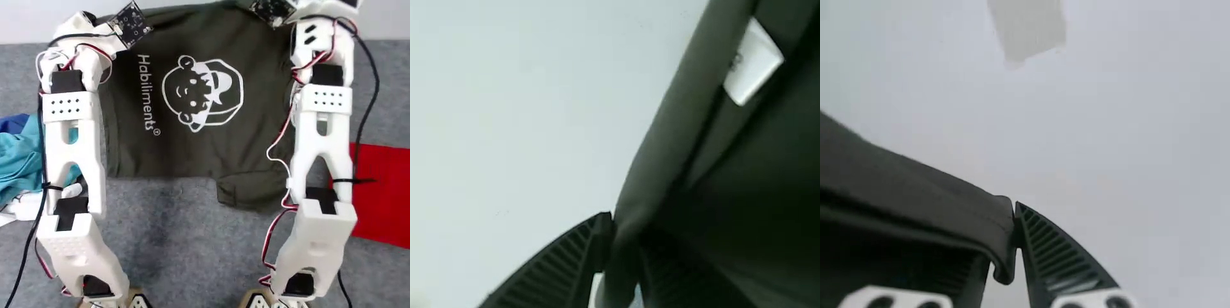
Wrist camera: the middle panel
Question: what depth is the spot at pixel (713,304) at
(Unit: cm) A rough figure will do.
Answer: 9 cm.

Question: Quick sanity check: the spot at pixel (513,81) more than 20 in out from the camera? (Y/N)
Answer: N.

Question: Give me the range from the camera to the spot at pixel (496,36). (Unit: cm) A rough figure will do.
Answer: 27 cm.

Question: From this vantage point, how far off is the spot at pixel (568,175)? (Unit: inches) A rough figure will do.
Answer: 14 in.

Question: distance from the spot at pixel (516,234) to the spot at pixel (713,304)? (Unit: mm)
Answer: 322 mm.

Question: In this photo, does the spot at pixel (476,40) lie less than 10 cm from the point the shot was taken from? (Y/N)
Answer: N.

